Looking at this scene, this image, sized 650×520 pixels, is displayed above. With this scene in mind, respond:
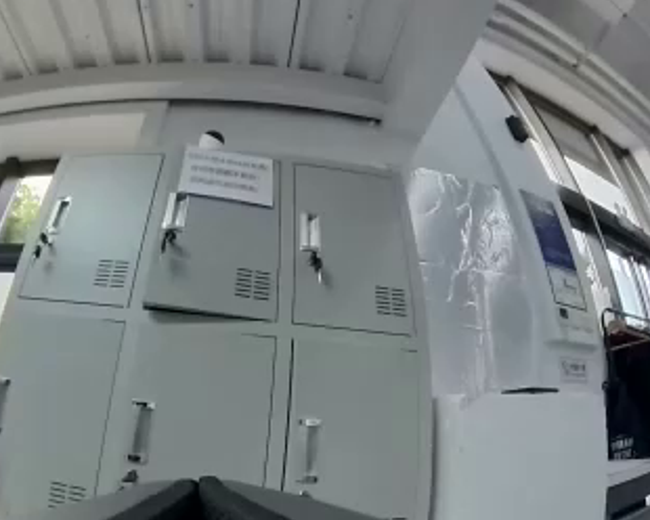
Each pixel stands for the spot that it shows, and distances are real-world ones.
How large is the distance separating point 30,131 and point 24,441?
183.8 cm

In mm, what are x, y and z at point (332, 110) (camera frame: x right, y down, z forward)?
(73, -811, 1773)

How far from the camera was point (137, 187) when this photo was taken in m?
0.66

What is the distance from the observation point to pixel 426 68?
152.7 centimetres

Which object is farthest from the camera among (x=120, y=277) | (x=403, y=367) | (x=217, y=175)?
(x=217, y=175)

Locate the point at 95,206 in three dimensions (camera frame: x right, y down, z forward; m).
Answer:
(-0.502, -0.146, 0.600)

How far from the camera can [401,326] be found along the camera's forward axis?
67.5cm

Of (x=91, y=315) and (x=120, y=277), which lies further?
(x=120, y=277)

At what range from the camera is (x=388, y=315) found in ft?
2.22

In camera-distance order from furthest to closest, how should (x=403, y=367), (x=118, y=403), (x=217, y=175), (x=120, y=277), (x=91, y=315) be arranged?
1. (x=217, y=175)
2. (x=403, y=367)
3. (x=120, y=277)
4. (x=91, y=315)
5. (x=118, y=403)

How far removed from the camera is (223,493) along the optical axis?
79mm

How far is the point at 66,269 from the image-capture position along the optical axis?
507 mm

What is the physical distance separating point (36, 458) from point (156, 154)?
74.2 centimetres

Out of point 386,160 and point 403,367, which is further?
point 386,160

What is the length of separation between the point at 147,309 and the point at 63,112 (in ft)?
5.33

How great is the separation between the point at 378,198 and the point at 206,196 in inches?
16.52

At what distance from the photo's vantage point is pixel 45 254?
0.51 metres

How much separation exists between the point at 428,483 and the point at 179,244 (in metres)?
0.65

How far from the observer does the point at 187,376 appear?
1.590ft

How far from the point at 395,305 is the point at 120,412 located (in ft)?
1.90

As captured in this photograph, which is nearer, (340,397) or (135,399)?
(135,399)

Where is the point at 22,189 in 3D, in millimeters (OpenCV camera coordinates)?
(-1774, -547, 1380)

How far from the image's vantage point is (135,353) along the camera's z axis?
473mm
